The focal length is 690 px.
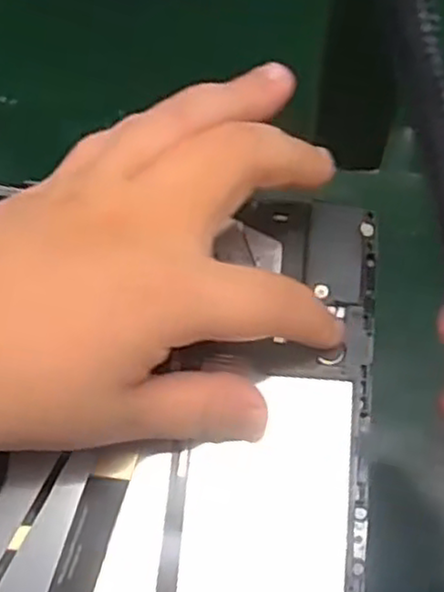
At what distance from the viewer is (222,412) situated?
0.211 metres

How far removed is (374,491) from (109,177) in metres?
0.254

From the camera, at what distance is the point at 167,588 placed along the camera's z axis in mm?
204

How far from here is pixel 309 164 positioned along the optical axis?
0.226 meters

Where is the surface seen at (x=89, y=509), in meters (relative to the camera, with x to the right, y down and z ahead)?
(-0.042, 0.068, 0.215)

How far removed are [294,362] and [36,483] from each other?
0.094m

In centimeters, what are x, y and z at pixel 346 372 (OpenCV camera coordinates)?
(4.2, 2.6, 22.9)

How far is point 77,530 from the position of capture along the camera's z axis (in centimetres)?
21.2

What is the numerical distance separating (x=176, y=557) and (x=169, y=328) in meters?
0.075

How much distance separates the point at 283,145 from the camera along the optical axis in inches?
8.52

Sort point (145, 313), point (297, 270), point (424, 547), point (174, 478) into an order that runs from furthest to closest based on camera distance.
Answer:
point (424, 547), point (297, 270), point (174, 478), point (145, 313)

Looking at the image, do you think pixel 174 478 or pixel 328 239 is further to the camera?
pixel 328 239

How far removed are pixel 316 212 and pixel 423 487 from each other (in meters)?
0.199

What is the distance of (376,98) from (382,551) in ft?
0.803

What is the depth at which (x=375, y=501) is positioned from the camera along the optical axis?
0.376 metres

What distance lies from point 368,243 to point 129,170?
0.093m

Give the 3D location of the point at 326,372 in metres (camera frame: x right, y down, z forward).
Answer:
(0.035, 0.026, 0.230)

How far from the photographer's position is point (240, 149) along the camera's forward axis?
0.676ft

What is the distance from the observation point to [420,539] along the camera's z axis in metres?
0.367

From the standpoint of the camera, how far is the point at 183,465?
0.727 feet

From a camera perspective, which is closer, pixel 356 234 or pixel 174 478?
pixel 174 478

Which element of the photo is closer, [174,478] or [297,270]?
[174,478]

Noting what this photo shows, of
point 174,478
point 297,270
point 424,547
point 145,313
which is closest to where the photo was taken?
point 145,313
